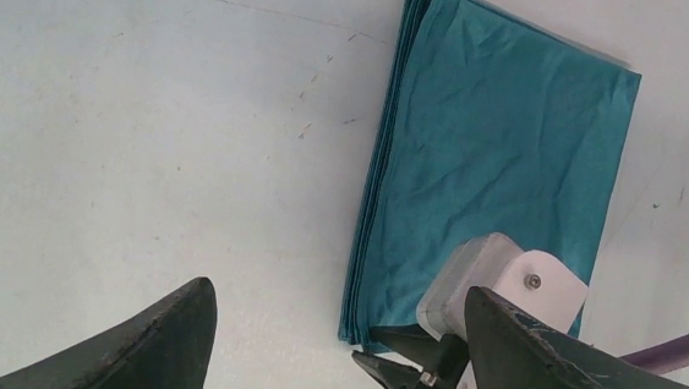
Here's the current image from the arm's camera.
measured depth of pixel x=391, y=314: 35 centimetres
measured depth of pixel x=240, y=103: 28 centimetres
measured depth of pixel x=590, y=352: 9 centimetres
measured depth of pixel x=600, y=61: 42 centimetres
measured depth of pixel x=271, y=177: 30 centimetres
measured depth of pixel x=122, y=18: 25 centimetres
